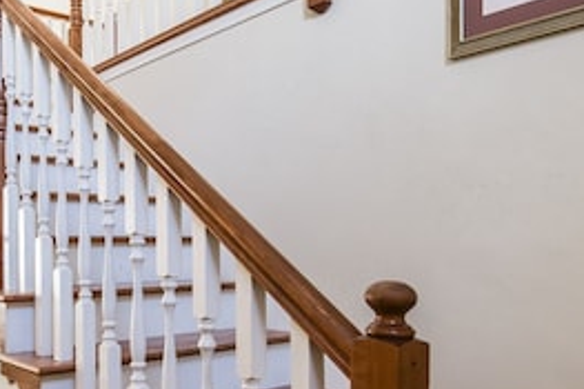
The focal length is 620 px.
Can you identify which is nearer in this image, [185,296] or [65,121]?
[65,121]

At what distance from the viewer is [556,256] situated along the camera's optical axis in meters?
1.83

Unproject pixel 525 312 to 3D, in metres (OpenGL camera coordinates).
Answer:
(0.60, -0.33, -1.86)

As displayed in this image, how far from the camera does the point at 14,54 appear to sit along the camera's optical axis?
1.83 meters

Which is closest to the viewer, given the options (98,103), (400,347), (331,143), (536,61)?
(400,347)

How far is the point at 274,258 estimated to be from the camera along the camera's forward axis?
1097 mm

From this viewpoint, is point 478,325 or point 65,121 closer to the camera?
point 65,121

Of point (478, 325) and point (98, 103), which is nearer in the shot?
point (98, 103)

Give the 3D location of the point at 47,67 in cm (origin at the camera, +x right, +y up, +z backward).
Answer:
(-70, 36, -170)

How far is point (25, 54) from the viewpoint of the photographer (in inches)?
70.7

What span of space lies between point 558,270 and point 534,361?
0.25m

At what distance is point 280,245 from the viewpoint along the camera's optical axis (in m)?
2.35

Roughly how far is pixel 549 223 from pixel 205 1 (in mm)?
1660

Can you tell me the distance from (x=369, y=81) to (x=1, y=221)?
1.27m

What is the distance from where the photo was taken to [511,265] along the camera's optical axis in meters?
1.89

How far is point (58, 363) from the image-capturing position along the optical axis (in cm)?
148

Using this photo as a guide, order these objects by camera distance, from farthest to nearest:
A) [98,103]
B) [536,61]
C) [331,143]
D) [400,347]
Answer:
[331,143]
[536,61]
[98,103]
[400,347]

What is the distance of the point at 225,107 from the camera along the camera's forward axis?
104 inches

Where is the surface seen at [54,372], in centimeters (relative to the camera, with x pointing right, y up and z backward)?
(-60, -45, -146)

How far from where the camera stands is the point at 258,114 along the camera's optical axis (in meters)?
2.51

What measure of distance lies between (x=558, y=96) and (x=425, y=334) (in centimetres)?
75

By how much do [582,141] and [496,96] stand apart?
0.85 ft

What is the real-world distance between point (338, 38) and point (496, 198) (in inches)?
30.1
